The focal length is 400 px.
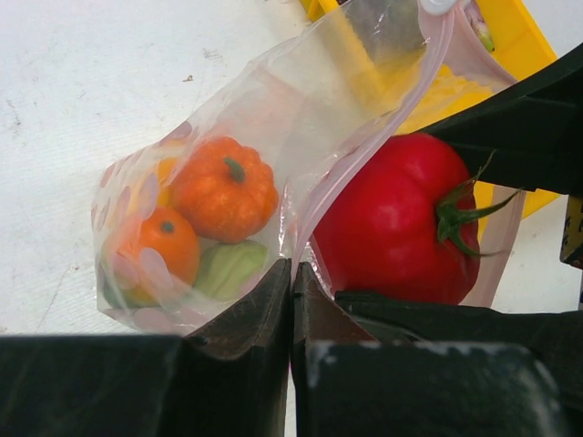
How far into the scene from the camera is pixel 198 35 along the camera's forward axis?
1.402 feet

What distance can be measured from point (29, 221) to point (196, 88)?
198 millimetres

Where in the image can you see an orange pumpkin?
(223, 187)

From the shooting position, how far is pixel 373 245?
0.462 feet

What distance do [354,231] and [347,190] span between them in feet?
0.052

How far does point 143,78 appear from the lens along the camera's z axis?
1.319 feet

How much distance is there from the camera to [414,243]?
0.455 ft

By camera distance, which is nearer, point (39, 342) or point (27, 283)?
point (39, 342)

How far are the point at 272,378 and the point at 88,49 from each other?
42.1 centimetres

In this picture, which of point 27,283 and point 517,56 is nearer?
point 27,283

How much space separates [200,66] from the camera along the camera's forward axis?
1.375 ft

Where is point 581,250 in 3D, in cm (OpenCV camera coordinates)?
(11.0, 1.2, 14.3)

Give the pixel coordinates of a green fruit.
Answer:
(230, 269)

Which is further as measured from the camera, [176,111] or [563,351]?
[176,111]

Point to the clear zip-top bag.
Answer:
[198, 164]

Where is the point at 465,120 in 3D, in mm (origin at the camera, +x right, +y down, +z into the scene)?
(72, -41, 160)

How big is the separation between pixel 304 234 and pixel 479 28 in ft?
1.618

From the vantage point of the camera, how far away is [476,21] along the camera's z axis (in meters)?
0.488

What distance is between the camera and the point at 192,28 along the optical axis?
1.404 ft

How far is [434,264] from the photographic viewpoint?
14.1 centimetres
